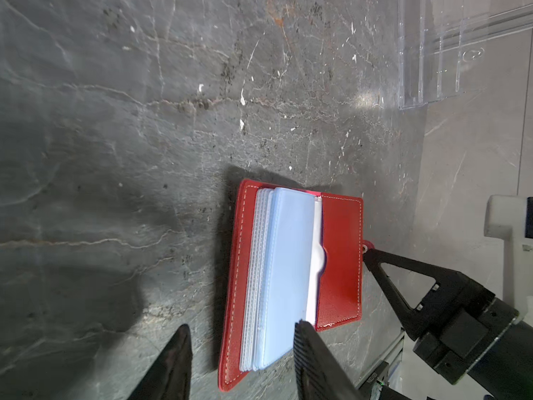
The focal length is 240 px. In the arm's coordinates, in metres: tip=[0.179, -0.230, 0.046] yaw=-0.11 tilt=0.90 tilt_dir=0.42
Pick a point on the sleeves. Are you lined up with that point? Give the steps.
Sleeves: at (284, 276)
Spot straight below the gripper: (188, 312)
Gap right in the image ~ 0.045 m
Gap up in the image ~ 0.011 m
Image right, in the arm's axes = (cos(yaw), sin(yaw)) = (cos(-0.11), sin(-0.11)) = (0.994, -0.110)
Image up, in the arm's axes = (-sin(yaw), cos(yaw)) = (0.110, 0.994)
Move = gap right * image right + gap up * image up = 0.045 * (0.994, -0.110) + 0.011 * (0.110, 0.994) = (0.046, 0.006) m
New position = tip + move = (0.179, -0.230) + (0.046, 0.006) = (0.225, -0.224) m
Distance to move = sqrt(0.046**2 + 0.006**2) = 0.046 m
Lined up (within 0.02 m)? 0.046 >= 0.02, so no
